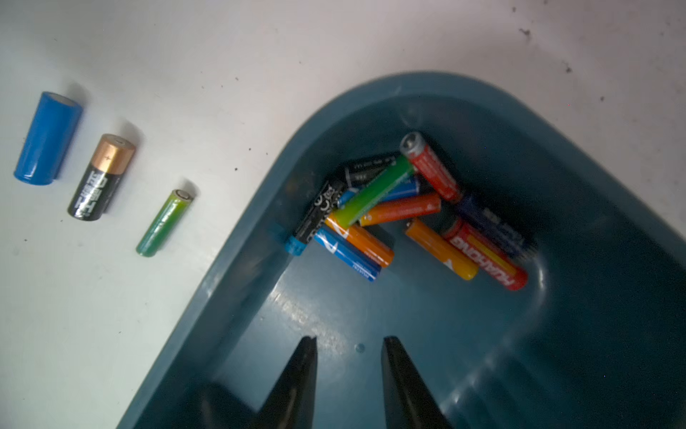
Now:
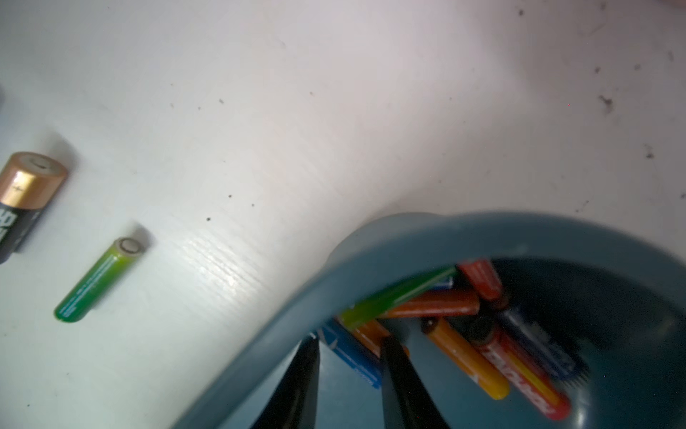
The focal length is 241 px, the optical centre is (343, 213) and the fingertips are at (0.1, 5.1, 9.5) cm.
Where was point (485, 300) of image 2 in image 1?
[446, 199]
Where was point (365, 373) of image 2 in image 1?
[361, 270]
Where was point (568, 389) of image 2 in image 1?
[524, 262]
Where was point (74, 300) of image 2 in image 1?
[149, 238]
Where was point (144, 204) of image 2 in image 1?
[189, 163]
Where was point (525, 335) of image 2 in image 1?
[481, 222]
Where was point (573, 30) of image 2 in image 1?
out of view
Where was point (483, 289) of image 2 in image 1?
[440, 187]
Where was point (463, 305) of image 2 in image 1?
[428, 203]
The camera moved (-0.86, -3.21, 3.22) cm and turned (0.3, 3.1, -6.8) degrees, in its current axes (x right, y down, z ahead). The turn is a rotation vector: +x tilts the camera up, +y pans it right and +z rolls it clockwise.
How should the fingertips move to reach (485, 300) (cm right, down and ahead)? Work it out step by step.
Same point in image 1: (446, 199)
Lens distortion: small
Corrected for the turn = (446, 199) rotated by (-0.3, -3.1, 6.8) degrees = (432, 212)
Parallax in y = 212 - 300 = -88 px
Pixels from centre = 212 - 213 = -1 px
Depth = (focal length × move down - pixels from centre × move ahead) / parallax = (241 × (-3.21) - (-1) × 3.22) / (-88) = (-773.61 - (-3.22)) / (-88) = -770.39 / (-88) = 8.8 cm
Right of the camera ≈ 5.1 cm
Down from the camera ≈ 3.0 cm
From the fingertips = (right, down, depth) - fingertips = (5.1, 3.0, 8.8) - (0.1, 5.1, 9.5) = (5.0, -2.1, -0.7) cm
Between the fingers? no
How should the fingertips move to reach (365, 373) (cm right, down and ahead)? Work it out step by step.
Same point in image 1: (361, 270)
Lens distortion: small
Corrected for the turn = (361, 270) rotated by (-0.3, -3.1, 6.8) degrees = (341, 272)
Parallax in y = 272 - 373 = -101 px
Pixels from centre = 272 - 213 = 59 px
Depth = (focal length × move down - pixels from centre × move ahead) / parallax = (241 × (-3.21) - 59 × 3.22) / (-101) = (-773.61 - 189.98) / (-101) = -963.59 / (-101) = 9.5 cm
Right of the camera ≈ 0.8 cm
Down from the camera ≈ 5.9 cm
From the fingertips = (right, down, depth) - fingertips = (0.8, 5.9, 9.5) - (0.1, 5.1, 9.5) = (0.7, 0.8, 0.0) cm
Between the fingers? yes
